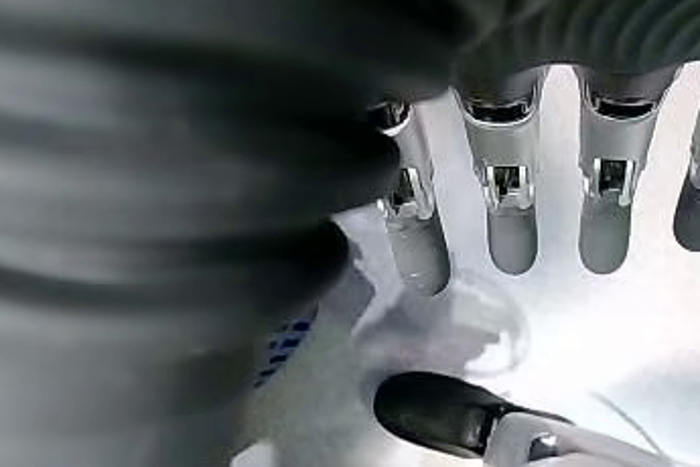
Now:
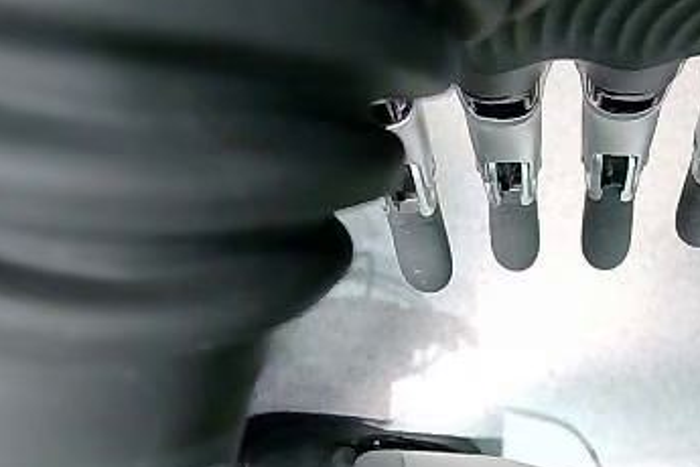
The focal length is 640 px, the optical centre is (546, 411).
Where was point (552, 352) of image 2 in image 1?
[643, 354]
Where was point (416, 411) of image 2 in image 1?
[520, 396]
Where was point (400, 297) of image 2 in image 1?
[515, 297]
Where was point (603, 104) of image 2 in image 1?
on the gripper
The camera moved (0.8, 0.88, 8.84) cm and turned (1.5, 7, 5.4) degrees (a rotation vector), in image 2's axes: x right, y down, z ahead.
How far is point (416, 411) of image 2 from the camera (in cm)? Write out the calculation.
Match in image 1: (520, 396)
Lens distortion: small
Without the rotation = (520, 396) rotated by (-1.5, -7, -5.4) degrees = (440, 419)
Disparity in x = 440 - 416 = 24 px
Pixels from centre = 440 - 546 = -106 px
Depth = (focal length * move right - pixels from centre * move ahead) / disparity = (640 * 0.8 - (-106) * 8.84) / 24 = (512 - (-937.04)) / 24 = 1449.04 / 24 = 60.4 cm
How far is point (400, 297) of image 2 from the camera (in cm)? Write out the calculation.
Match in image 1: (515, 297)
Lens distortion: small
Without the rotation = (515, 297) rotated by (-1.5, -7, -5.4) degrees = (426, 320)
Disparity in x = 426 - 400 = 26 px
Pixels from centre = 426 - 546 = -120 px
Depth = (focal length * move right - pixels from centre * move ahead) / disparity = (640 * 0.8 - (-120) * 8.84) / 26 = (512 - (-1060.8)) / 26 = 1572.8 / 26 = 60.5 cm
